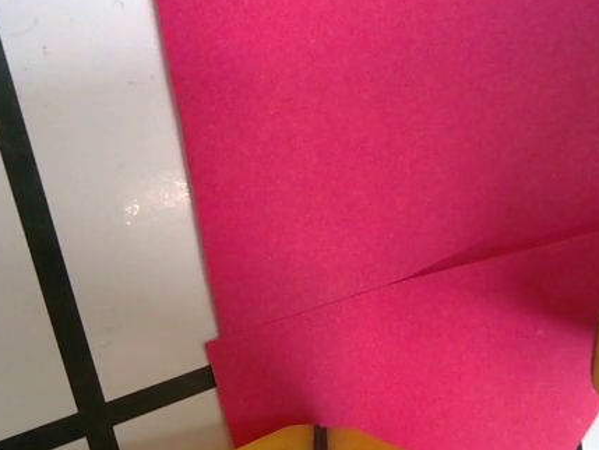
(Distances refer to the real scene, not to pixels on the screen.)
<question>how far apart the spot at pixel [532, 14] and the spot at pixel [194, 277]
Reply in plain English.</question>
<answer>The distance from the spot at pixel [532, 14] to the spot at pixel [194, 277] is 8.9 cm.</answer>
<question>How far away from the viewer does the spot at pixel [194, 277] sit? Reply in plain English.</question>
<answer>From where the picture was taken, the spot at pixel [194, 277] is about 8.8 cm away.</answer>
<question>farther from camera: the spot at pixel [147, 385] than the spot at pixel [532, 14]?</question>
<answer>no</answer>
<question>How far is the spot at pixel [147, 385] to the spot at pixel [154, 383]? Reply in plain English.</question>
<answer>Taking depth into account, the spot at pixel [147, 385] and the spot at pixel [154, 383] are 0.1 cm apart.</answer>
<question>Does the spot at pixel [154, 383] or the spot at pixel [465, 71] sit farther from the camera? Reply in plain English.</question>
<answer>Given the spot at pixel [154, 383] and the spot at pixel [465, 71], the farther one from the lens is the spot at pixel [465, 71].</answer>
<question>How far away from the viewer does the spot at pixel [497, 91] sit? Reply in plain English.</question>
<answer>From the lens, the spot at pixel [497, 91] is about 11.3 cm away.</answer>
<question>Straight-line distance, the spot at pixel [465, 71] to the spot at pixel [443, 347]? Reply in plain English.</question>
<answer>The 3D distance between the spot at pixel [465, 71] and the spot at pixel [443, 347] comes to 5.5 cm.</answer>
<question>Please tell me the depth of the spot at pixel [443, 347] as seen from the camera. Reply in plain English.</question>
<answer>The distance from the camera to the spot at pixel [443, 347] is 10.8 cm.</answer>
